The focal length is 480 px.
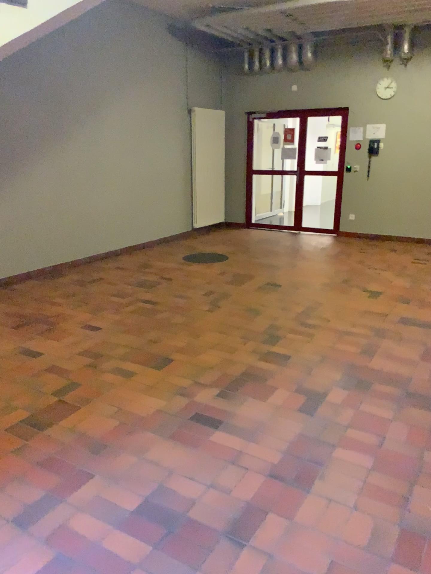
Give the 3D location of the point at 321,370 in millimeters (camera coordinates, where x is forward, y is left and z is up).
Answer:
(3363, -752, -631)

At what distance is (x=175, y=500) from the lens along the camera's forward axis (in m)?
2.11

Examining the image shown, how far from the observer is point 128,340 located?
12.6 ft

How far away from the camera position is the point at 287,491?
2.17 metres

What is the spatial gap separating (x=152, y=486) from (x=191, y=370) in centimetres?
121

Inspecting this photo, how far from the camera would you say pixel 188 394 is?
3021 millimetres

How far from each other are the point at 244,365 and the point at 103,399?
3.40ft

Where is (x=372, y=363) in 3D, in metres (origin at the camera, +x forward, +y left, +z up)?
(3.46, -1.15, -0.60)

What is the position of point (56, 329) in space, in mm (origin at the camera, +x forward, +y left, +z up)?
(4078, 1357, -420)

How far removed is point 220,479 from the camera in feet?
7.36

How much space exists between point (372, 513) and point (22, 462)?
167 cm

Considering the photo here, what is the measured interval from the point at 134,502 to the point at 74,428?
2.34 feet

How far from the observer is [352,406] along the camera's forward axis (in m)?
2.89

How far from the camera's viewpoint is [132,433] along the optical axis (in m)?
2.62

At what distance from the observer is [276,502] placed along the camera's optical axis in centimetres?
210

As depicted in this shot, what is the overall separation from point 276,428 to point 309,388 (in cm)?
54

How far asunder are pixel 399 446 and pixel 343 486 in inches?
19.1

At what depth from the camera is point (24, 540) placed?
1.90m
